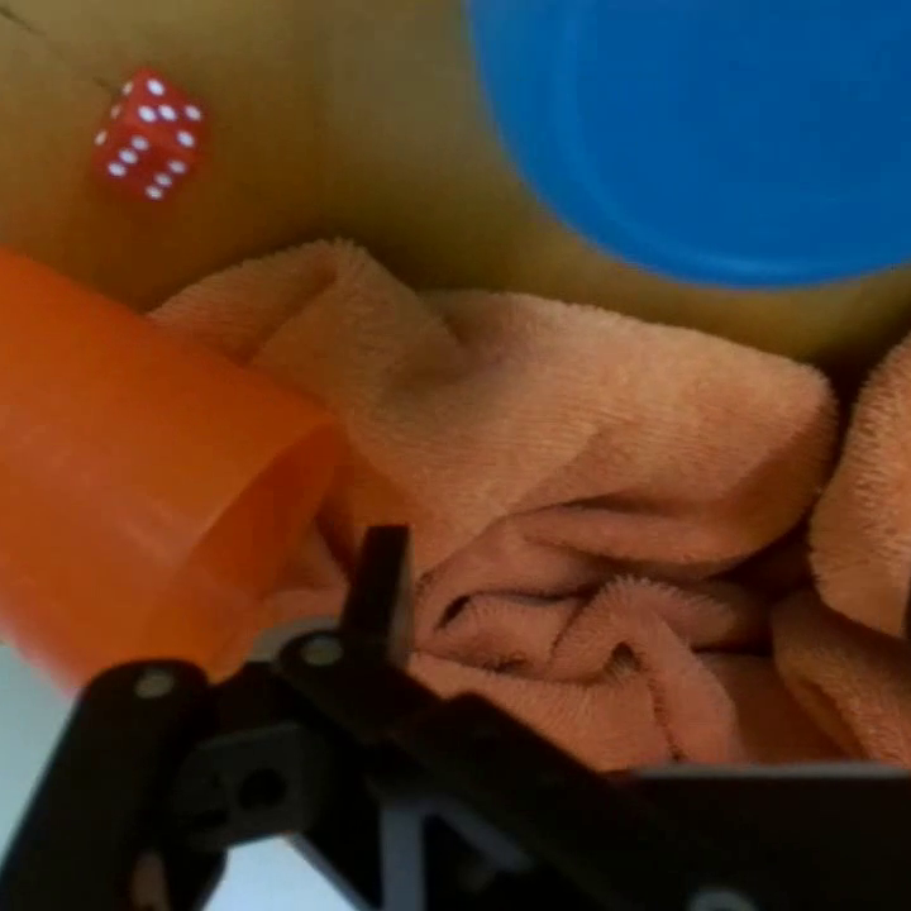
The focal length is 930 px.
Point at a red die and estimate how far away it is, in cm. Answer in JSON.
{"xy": [148, 133], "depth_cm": 16.1}
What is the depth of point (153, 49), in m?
0.16
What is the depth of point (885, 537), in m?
0.20
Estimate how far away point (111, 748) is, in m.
0.10
